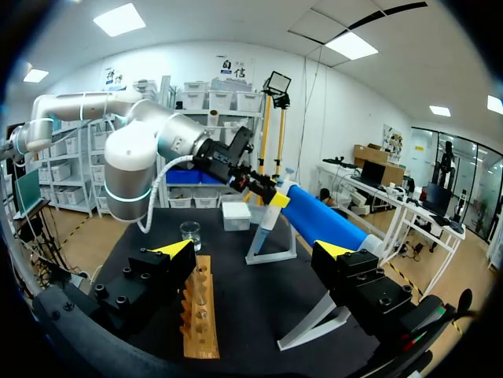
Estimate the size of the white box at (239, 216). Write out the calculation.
Physical size ≈ 10.5 cm
Edges: (223, 216), (251, 216)
Apparent size = 251 - 223 = 28 px
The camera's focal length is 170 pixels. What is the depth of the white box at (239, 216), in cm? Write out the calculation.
Depth = focal length × physical size / apparent size = 170 × 10.5 / 28 = 63.8 cm
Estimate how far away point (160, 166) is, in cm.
170.6
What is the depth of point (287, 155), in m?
2.589
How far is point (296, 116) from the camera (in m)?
2.437
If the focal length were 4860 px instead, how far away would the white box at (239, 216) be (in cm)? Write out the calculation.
Depth = focal length × physical size / apparent size = 4860 × 10.5 / 28 = 1822.5 cm
